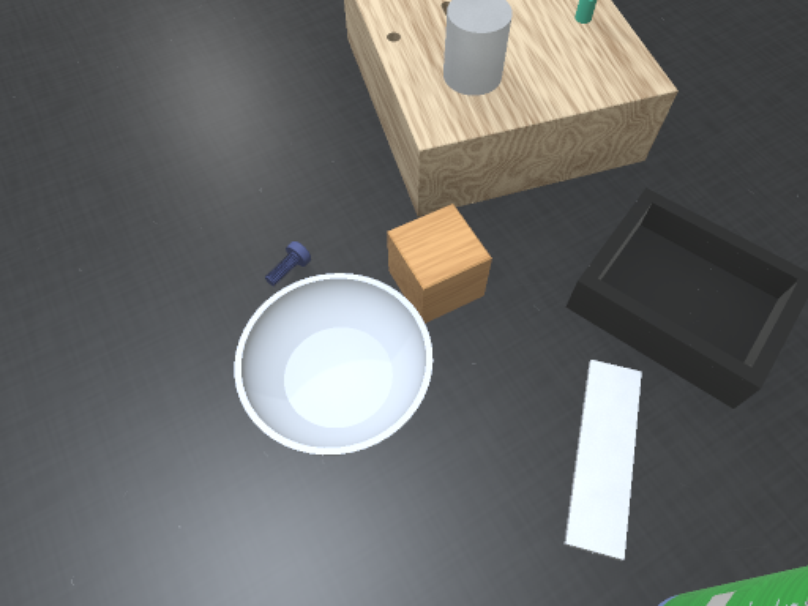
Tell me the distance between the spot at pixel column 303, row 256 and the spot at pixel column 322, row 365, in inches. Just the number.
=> 2.6
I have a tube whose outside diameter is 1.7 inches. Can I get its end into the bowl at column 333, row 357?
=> yes
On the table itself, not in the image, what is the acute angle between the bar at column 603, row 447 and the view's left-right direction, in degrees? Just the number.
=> 75
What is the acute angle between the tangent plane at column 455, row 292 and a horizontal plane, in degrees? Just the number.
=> 90
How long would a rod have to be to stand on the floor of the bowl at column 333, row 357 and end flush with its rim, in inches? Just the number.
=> 0.9
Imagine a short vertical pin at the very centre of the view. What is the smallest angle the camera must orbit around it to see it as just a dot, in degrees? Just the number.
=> 29
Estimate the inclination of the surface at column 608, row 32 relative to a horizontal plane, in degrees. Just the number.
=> 0
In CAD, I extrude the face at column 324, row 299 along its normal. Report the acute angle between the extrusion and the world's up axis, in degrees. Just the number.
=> 54
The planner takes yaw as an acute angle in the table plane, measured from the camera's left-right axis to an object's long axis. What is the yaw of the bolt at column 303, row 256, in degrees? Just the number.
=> 52
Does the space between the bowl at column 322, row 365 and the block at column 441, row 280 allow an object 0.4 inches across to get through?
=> no
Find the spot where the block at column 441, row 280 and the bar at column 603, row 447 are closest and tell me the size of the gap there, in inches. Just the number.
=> 2.7
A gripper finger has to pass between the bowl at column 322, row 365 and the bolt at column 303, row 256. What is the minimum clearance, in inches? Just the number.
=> 0.8
